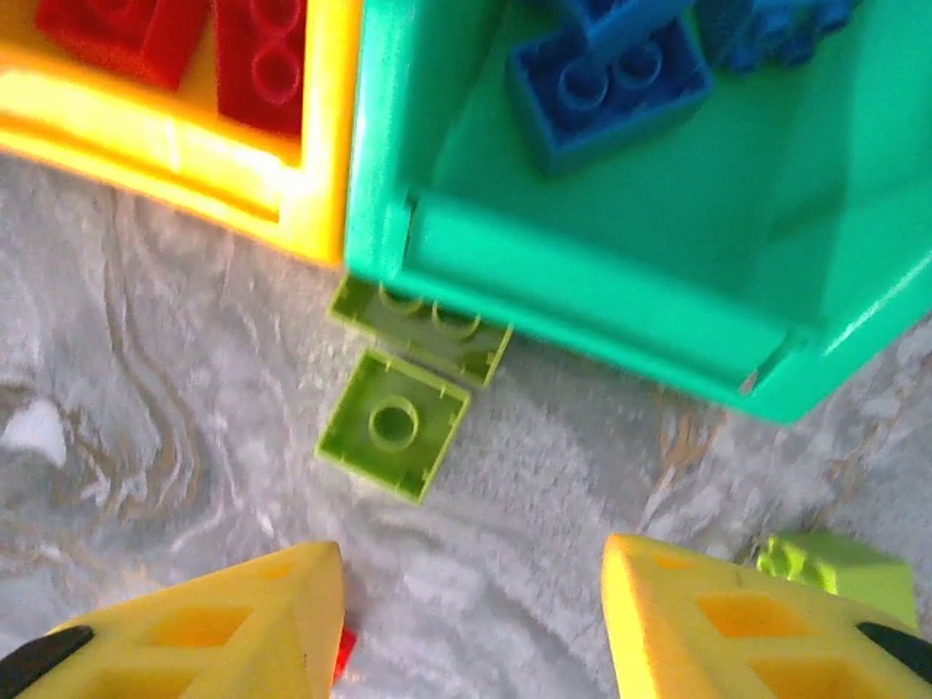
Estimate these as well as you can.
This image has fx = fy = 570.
Looking at a transparency of this image from its reverse side, is the yellow bin at (85, 120) to the left or right?
[a] left
[b] right
b
Sorting detections by x descending, would the yellow bin at (85, 120) come before or after an object sitting exactly at the image centre?
[a] before
[b] after
b
